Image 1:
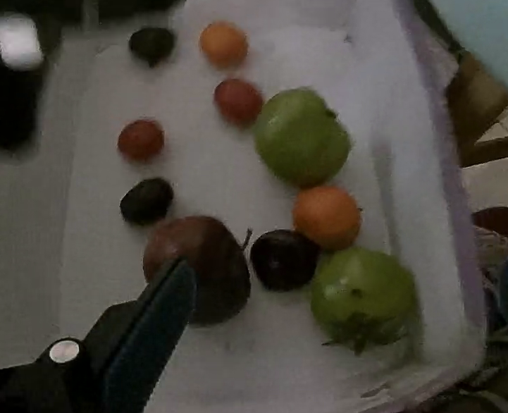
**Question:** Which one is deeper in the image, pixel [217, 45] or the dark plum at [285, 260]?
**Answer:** Pixel [217, 45]

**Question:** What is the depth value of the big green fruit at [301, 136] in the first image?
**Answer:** 26.1 centimeters

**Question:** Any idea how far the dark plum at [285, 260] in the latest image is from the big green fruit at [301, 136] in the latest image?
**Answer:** 7.5 centimeters

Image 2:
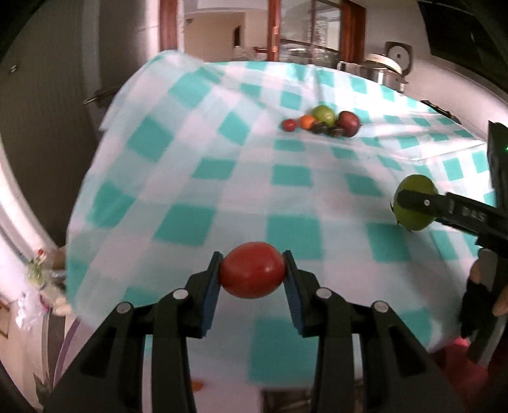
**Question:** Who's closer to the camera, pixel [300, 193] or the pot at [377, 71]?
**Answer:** Pixel [300, 193]

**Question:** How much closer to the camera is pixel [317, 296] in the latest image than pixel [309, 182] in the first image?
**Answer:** 20.4 centimeters

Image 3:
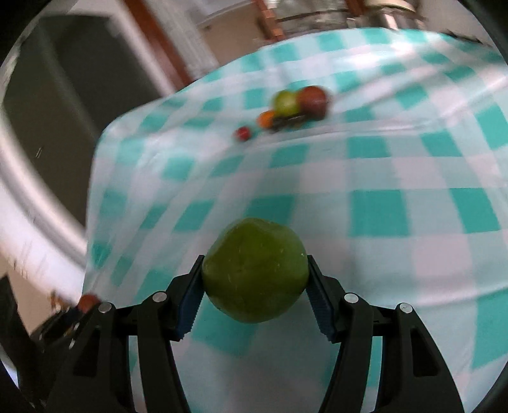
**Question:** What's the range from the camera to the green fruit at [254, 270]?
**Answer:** 8.6 centimeters

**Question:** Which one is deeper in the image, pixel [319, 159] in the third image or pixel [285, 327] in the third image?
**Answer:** Pixel [319, 159] in the third image

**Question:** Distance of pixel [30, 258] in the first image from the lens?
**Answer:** 26.4 centimeters

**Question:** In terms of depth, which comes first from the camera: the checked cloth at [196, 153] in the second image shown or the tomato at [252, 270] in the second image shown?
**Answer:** The tomato

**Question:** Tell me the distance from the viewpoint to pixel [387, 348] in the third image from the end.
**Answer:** 25.4 centimeters

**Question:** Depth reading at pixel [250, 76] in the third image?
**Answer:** 38.6 centimeters

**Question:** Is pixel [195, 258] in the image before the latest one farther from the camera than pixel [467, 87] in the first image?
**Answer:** Nope

